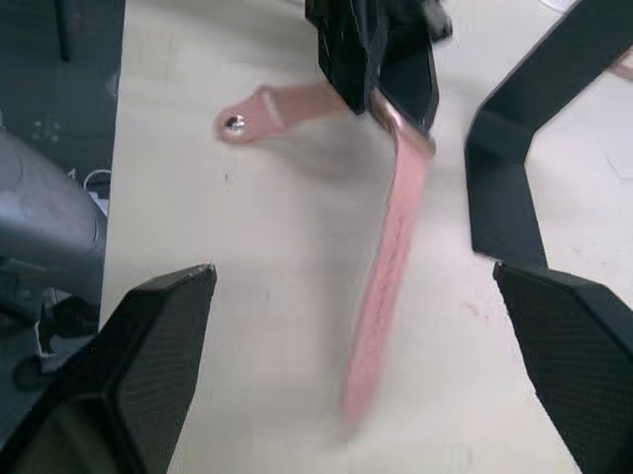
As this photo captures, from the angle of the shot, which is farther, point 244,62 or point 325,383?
point 244,62

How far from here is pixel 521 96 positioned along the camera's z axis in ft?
0.869

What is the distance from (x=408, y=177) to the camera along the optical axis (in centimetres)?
14.1

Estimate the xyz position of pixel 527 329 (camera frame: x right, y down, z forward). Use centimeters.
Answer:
(4.8, 2.1, 8.8)

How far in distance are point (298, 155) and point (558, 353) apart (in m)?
0.168

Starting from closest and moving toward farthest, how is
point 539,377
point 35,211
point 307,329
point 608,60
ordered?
point 539,377 → point 307,329 → point 608,60 → point 35,211

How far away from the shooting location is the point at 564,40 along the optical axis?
22.9cm

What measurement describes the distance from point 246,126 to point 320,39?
2.96 inches

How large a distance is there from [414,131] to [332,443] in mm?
124

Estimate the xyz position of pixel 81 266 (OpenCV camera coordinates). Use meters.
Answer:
(-0.237, 0.031, 0.387)

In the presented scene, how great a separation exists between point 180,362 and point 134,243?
10.5 cm

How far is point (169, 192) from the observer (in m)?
0.183

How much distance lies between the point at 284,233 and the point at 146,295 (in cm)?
12.0

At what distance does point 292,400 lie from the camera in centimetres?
15.6

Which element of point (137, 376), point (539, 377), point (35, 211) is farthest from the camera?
point (35, 211)

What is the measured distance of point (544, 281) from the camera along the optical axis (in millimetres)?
81

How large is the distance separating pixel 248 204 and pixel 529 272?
13.6cm

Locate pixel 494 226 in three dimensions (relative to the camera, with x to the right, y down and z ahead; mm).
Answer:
(113, -6, 249)

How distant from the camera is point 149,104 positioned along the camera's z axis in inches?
8.02

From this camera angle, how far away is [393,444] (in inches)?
6.32

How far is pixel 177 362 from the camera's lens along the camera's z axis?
0.075m

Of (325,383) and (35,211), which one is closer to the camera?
(325,383)

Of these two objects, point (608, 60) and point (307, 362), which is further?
point (608, 60)
